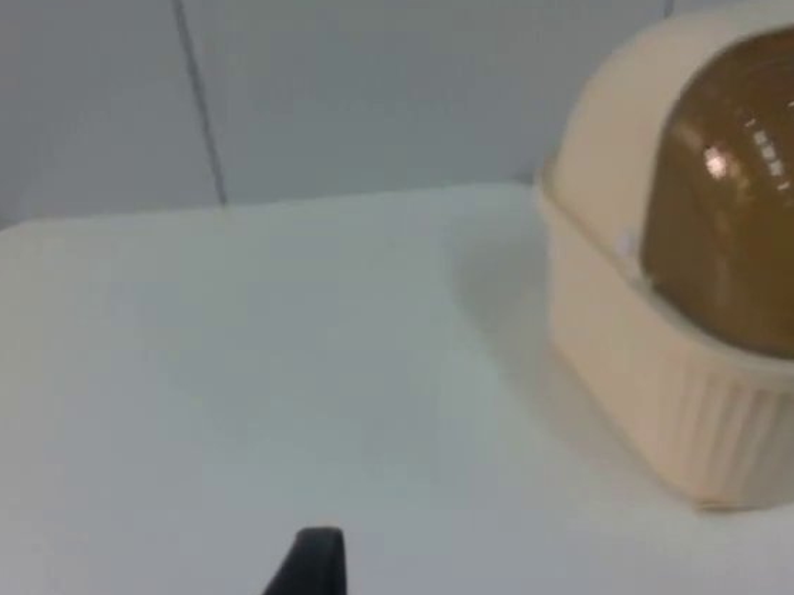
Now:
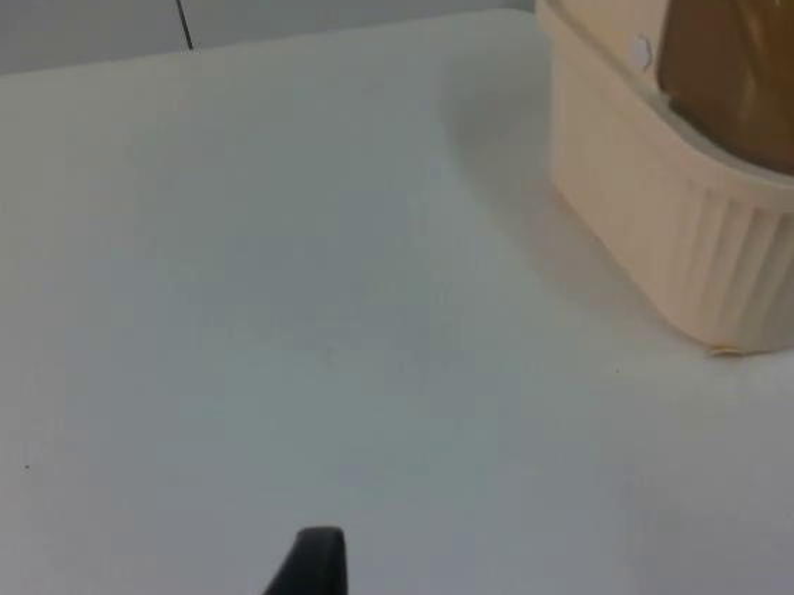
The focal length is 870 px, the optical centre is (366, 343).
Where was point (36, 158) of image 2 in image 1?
[75, 302]
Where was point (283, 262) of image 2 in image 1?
[300, 407]
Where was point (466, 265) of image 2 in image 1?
[470, 415]
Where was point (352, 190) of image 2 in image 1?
[365, 339]
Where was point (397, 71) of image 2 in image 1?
[409, 231]
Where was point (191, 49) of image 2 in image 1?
[221, 203]
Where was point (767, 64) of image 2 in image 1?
[737, 259]
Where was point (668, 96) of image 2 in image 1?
[650, 279]
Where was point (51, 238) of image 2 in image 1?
[86, 377]
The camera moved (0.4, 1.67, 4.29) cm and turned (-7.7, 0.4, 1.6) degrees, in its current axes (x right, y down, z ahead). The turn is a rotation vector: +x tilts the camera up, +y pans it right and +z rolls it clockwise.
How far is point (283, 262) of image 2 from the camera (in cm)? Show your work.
Match in image 1: (300, 407)
Lens distortion: small
Corrected for the turn = (300, 407) rotated by (7.7, -0.4, -1.6) degrees = (294, 292)
Parallax in y = 292 − 262 = 30 px
Pixels from centre = 292 − 343 = -51 px
Depth = (focal length × move down − pixels from centre × move ahead) / parallax = (870 × 1.67 − (-51) × 4.29) / 30 = (1452.9 − (-218.79)) / 30 = 1671.69 / 30 = 55.7 cm
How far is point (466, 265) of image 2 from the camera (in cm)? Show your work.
Match in image 1: (470, 415)
Lens distortion: small
Corrected for the turn = (470, 415) rotated by (7.7, -0.4, -1.6) degrees = (464, 295)
Parallax in y = 295 − 265 = 30 px
Pixels from centre = 295 − 343 = -48 px
Depth = (focal length × move down − pixels from centre × move ahead) / parallax = (870 × 1.67 − (-48) × 4.29) / 30 = (1452.9 − (-205.92)) / 30 = 1658.82 / 30 = 55.3 cm
